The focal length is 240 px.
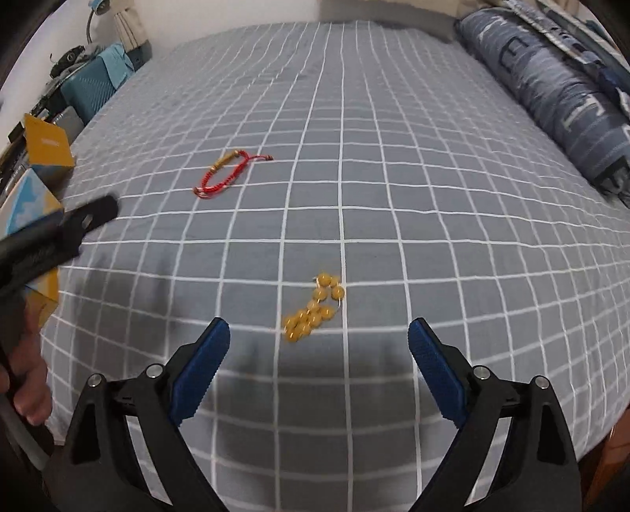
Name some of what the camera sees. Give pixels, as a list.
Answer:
- yellow bead bracelet (315, 309)

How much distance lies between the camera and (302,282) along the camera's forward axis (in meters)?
0.19

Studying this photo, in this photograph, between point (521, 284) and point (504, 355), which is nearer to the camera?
point (504, 355)

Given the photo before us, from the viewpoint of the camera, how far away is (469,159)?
0.28 m

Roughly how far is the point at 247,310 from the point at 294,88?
0.43 meters

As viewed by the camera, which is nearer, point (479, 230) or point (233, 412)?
point (233, 412)

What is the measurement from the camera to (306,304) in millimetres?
182

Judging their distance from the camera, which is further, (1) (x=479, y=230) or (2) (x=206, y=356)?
(1) (x=479, y=230)

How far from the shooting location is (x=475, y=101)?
0.41 m

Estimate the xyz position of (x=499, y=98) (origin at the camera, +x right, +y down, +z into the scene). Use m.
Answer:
(0.520, -0.463, 0.450)

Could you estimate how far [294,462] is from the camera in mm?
123

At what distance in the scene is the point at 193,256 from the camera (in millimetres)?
202

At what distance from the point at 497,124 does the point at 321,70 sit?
0.42m

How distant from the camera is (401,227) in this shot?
21.4 cm

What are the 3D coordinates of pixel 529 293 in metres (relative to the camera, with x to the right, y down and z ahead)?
(0.211, 0.037, 0.179)

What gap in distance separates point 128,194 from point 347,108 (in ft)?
1.17

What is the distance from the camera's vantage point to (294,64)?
1.577 ft

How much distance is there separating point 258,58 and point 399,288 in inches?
29.40
